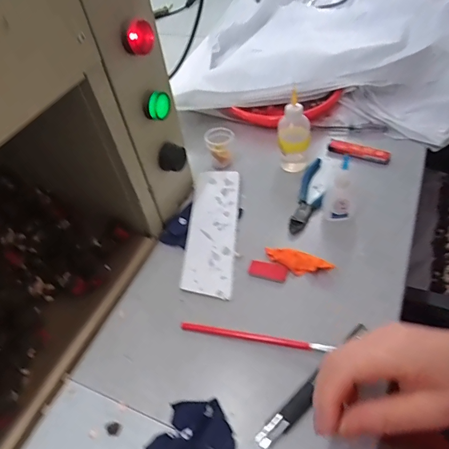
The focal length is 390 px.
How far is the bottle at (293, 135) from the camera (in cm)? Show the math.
Edge pixels: (293, 88), (293, 172)
Physical span ≈ 10.5 cm
Apparent span = 172 - 88 = 84 px
Distance = focal length · physical span / apparent span = 390 · 10.5 / 84 = 48.8 cm
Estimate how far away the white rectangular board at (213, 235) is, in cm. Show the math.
Edge pixels: (218, 171), (205, 295)
Physical span ≈ 14.7 cm
Apparent span = √((218 - 205)² + (295 - 171)²) = 125 px
Distance = focal length · physical span / apparent span = 390 · 14.7 / 125 = 45.9 cm
